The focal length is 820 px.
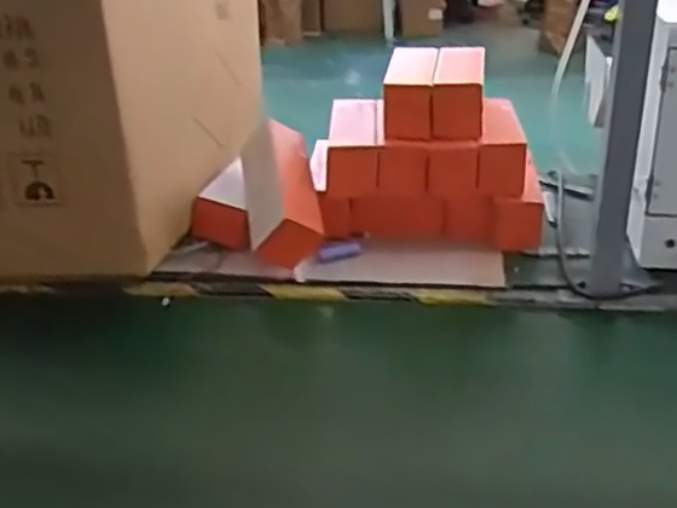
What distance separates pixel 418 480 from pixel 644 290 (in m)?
0.318

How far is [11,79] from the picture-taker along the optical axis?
0.781 metres

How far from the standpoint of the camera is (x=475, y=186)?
3.101 feet

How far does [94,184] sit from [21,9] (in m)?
0.176

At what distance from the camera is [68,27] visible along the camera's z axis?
30.61 inches

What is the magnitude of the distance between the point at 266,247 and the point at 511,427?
33.5 centimetres

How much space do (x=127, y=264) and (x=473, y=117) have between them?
1.347 feet

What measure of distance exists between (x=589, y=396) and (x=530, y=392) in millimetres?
63

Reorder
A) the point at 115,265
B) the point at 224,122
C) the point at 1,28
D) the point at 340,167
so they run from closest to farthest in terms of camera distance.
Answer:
1. the point at 1,28
2. the point at 115,265
3. the point at 340,167
4. the point at 224,122

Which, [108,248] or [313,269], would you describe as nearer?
[108,248]

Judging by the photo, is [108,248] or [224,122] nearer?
[108,248]

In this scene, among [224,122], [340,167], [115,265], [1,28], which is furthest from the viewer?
[224,122]

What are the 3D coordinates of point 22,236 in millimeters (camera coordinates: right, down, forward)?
(-318, -18, 846)

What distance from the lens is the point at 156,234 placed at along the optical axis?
2.884ft

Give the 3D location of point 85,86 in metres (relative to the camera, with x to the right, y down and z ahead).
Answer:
(-0.243, -0.161, 0.799)

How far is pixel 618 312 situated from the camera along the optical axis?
0.868 metres

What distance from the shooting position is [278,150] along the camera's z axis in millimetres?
972

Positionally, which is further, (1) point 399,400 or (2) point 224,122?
(2) point 224,122

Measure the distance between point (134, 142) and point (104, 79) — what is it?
2.82 inches

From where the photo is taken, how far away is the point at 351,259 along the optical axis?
99.1 centimetres

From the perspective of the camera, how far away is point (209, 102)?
3.442 ft

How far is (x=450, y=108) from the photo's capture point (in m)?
0.930

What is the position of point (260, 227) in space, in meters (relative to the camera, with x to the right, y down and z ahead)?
(-0.090, -0.030, 0.959)
